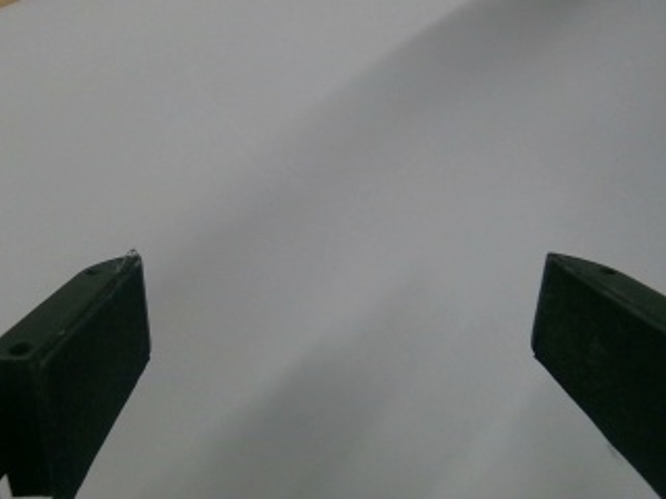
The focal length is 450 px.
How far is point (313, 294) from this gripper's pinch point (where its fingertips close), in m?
0.053

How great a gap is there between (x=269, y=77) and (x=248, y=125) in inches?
1.61

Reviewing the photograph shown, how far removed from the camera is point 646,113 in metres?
0.221

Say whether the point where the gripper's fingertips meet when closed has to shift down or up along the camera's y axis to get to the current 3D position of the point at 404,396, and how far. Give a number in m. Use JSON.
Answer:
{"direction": "down", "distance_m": 0.038}

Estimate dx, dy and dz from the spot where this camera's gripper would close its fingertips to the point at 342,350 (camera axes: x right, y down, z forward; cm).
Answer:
(0.4, 2.6, 3.9)

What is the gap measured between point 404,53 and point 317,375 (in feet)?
0.629

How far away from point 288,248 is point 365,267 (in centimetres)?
3.1

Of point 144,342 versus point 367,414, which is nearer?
point 144,342

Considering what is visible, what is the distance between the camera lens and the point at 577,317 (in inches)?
3.51

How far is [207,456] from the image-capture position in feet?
0.434

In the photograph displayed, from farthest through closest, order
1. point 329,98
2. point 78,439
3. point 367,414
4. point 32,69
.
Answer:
point 32,69 → point 329,98 → point 367,414 → point 78,439

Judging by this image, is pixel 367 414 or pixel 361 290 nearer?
pixel 367 414

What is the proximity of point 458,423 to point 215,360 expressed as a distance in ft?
0.261

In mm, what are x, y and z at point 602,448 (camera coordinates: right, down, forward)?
(76, 56, 134)

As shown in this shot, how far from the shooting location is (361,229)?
18.3cm

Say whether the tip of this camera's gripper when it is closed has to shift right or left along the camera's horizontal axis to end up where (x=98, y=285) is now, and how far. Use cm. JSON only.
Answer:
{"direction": "left", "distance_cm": 4.1}

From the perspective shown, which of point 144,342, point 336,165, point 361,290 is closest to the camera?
point 144,342

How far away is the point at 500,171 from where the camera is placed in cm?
20.0

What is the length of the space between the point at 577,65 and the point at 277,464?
0.241 m

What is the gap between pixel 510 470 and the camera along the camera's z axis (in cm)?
13.1

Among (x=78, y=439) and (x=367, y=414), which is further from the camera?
(x=367, y=414)

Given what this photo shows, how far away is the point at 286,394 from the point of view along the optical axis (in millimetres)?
144

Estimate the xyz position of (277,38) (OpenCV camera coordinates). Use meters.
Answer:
(-0.034, -0.128, 0.271)

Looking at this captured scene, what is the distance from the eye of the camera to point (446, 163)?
0.670 feet

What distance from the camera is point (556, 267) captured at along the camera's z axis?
0.094m

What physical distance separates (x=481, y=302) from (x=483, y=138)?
0.287 ft

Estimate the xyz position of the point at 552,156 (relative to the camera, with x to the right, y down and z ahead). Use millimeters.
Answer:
(95, -40, 205)
